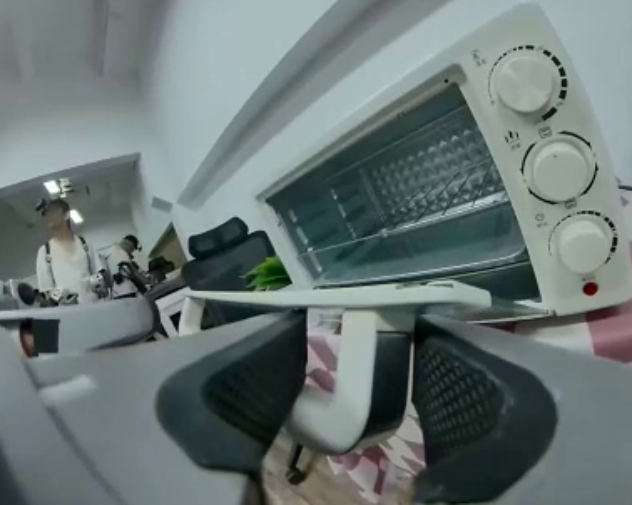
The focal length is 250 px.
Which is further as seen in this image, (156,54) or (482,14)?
(156,54)

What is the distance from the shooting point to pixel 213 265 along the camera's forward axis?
1.395 metres

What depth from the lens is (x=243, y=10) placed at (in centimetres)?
78.8

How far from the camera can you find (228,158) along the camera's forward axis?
1586mm

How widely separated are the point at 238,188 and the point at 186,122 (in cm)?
61.9

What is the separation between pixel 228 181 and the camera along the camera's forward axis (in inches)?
67.43

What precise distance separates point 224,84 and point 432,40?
1006mm

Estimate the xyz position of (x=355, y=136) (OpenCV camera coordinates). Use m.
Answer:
(0.037, -0.114, 0.230)

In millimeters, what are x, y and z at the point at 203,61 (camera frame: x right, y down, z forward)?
(-690, -1043, 1143)

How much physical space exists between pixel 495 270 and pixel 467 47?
0.201 meters

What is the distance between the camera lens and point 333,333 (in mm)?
405

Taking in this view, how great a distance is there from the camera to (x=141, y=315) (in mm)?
150

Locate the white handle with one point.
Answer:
(358, 373)

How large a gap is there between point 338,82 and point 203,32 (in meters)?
0.977

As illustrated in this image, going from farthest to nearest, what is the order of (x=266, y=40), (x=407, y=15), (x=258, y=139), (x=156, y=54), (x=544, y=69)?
(x=156, y=54)
(x=258, y=139)
(x=266, y=40)
(x=407, y=15)
(x=544, y=69)

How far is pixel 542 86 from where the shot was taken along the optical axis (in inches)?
3.72

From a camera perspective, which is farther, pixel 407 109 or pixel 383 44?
pixel 383 44

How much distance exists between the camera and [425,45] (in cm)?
54.1
